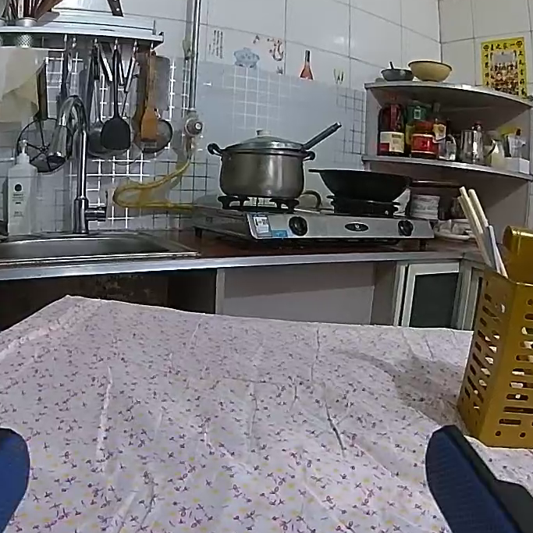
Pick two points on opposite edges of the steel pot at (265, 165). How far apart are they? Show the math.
True size ≈ 17.9 cm
Edge pixels: (273, 136), (280, 199)
Apparent size = √((280 - 273)² + (199 - 136)²) = 63 px
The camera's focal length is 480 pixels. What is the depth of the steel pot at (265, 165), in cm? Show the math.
Depth = focal length · true size / apparent size = 480 · 17.9 / 63 = 136.4 cm
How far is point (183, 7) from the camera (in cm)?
145.7
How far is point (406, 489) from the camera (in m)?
0.274
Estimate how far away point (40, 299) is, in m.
0.990
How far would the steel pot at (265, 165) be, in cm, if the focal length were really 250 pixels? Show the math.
Depth = focal length · true size / apparent size = 250 · 17.9 / 63 = 71.0 cm
